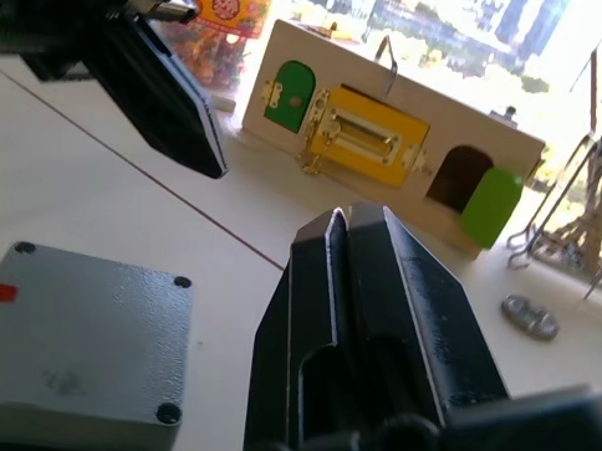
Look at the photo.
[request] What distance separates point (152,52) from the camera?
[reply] Roughly 0.169 meters.
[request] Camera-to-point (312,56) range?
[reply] Roughly 0.405 meters.
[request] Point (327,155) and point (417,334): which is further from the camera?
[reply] Point (327,155).
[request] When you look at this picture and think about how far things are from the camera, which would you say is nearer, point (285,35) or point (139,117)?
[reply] Point (139,117).
